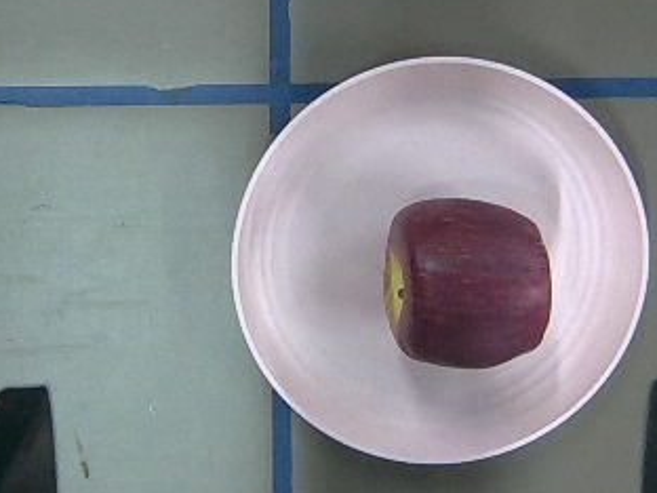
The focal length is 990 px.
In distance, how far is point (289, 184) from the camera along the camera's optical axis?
0.47 meters

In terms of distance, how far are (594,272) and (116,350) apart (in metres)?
0.24

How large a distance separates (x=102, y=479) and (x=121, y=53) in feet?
0.72

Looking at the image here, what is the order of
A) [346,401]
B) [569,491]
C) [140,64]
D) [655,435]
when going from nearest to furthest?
[655,435]
[140,64]
[346,401]
[569,491]

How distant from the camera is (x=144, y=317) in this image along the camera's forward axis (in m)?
0.50

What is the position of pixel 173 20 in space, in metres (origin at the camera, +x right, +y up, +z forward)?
(-0.074, 0.109, 0.464)

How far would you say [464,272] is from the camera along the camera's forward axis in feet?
1.37

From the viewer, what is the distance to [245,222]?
46.3 cm

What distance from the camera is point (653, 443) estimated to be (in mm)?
149

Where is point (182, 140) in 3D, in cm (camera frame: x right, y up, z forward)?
(-7.2, 5.2, 47.8)

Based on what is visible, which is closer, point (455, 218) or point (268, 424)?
point (455, 218)

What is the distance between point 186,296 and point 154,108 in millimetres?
96

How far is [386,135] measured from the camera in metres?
0.48

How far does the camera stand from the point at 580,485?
0.53 m

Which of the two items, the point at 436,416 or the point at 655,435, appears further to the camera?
the point at 436,416

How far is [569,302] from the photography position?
49.9 centimetres

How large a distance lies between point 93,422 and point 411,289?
19.2cm

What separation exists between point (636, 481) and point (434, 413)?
117mm

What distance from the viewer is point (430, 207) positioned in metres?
0.45

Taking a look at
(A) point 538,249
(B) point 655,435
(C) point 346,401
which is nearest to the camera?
(B) point 655,435

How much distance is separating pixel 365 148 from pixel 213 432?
16.7 cm

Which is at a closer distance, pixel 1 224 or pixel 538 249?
pixel 538 249

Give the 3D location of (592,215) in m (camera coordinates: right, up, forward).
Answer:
(0.128, 0.015, 0.486)
